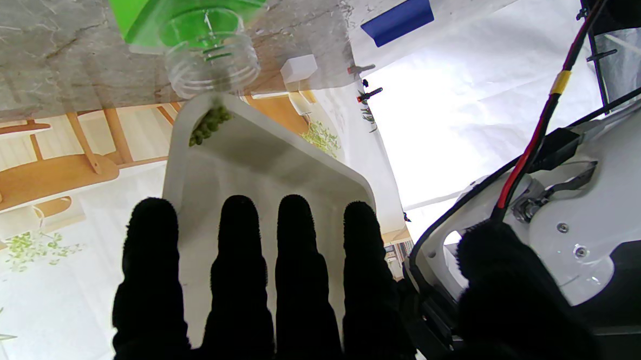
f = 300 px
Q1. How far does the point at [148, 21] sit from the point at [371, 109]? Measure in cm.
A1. About 106.1 cm apart.

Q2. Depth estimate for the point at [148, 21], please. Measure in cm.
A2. 13.5 cm.

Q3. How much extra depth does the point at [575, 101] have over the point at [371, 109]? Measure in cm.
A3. 32.6 cm behind.

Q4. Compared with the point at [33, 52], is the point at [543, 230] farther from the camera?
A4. nope

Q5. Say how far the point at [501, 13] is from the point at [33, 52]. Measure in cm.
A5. About 182.1 cm apart.

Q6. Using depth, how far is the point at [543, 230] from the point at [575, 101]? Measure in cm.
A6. Just about 169.9 cm.

